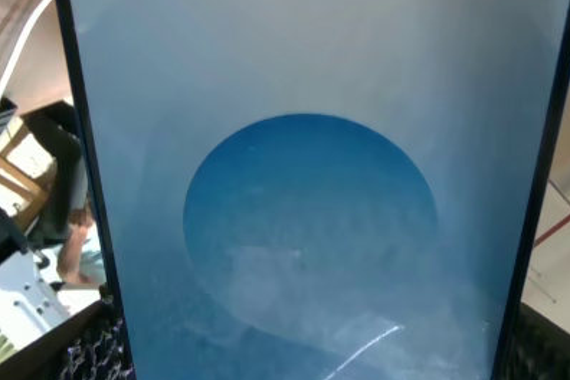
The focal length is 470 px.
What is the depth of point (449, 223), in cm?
7.9
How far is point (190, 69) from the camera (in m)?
0.072
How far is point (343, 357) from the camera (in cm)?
9.1
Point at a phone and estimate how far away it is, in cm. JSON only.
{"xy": [320, 58], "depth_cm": 7.0}
